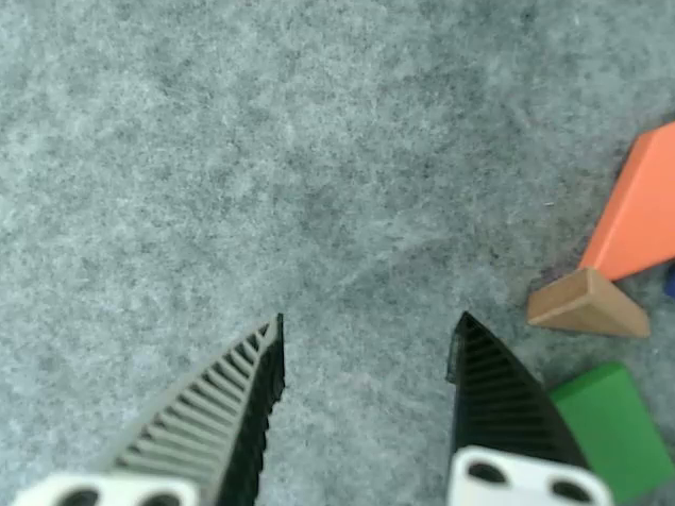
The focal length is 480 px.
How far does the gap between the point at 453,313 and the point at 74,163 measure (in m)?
0.115

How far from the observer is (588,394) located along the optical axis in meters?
0.130

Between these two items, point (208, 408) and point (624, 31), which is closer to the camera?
point (208, 408)

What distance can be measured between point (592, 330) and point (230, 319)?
0.098 metres

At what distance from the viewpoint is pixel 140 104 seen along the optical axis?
0.134 metres

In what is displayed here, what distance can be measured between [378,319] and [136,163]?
81 mm

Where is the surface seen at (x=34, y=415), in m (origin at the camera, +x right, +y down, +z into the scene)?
(-0.088, 0.047, 0.139)

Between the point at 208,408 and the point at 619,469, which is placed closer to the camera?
the point at 208,408

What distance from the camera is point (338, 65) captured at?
0.135 metres

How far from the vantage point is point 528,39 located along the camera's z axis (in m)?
0.135

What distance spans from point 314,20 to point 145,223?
74 millimetres

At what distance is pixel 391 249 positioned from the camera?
13.7cm

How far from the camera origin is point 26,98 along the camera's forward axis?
0.436 ft

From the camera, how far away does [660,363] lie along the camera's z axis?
14.0 centimetres

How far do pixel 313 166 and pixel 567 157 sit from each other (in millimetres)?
71

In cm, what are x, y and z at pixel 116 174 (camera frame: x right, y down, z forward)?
(-6.2, -2.2, 13.4)

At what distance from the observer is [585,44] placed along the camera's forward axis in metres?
0.136

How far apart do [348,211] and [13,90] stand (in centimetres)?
9.9

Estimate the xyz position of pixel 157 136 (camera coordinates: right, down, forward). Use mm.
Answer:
(-50, -33, 134)

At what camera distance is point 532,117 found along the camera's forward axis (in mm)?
136

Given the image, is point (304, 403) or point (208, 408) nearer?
point (208, 408)
